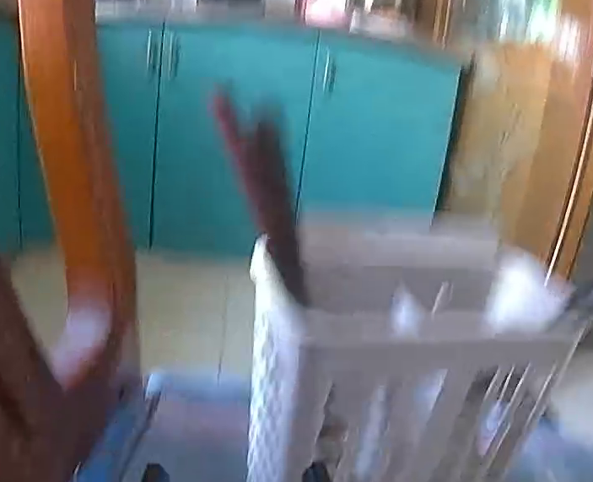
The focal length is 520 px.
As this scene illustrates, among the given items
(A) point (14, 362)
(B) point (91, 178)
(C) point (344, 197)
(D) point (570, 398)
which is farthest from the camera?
(C) point (344, 197)

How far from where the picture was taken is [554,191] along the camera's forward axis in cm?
96.3

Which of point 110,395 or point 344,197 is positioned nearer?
point 110,395

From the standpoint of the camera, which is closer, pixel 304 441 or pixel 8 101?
pixel 304 441

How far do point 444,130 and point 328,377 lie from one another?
1429 millimetres

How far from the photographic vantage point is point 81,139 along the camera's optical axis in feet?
0.743

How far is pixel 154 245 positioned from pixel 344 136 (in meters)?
0.648

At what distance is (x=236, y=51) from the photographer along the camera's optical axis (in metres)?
1.353

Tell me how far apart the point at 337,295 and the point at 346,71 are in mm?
1267

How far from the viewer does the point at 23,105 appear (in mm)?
1332

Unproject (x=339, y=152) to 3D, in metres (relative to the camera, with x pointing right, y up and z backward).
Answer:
(0.125, 0.256, -1.474)

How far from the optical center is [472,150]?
139.0 cm

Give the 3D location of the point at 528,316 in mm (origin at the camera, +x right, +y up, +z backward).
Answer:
(117, -32, -240)

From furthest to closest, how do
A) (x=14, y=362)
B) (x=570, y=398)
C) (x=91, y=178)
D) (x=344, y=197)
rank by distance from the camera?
(x=344, y=197), (x=570, y=398), (x=91, y=178), (x=14, y=362)

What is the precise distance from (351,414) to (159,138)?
1.350 m

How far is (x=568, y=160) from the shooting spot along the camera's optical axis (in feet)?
3.002

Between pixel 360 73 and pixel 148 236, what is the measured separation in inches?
30.84

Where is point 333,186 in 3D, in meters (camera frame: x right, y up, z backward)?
(0.108, 0.161, -1.509)

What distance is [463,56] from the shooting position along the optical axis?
4.591 feet

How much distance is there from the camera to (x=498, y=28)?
4.191 ft

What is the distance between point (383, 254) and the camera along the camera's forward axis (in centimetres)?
24.6

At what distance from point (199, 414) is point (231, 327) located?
3.244ft
